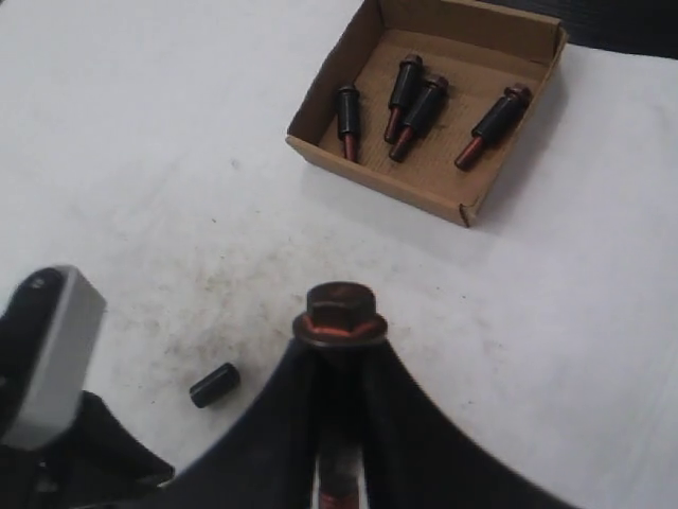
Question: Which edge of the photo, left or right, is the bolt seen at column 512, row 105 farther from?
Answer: left

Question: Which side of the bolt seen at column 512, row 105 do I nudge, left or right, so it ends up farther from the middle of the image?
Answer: left

